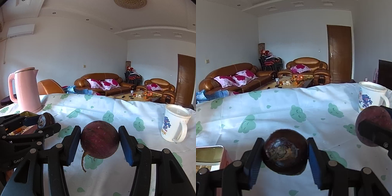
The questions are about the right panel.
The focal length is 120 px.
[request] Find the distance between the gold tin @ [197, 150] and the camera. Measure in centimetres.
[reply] 17.1
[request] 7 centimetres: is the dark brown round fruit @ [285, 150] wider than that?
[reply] No
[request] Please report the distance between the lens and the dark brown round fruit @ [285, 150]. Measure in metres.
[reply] 0.095
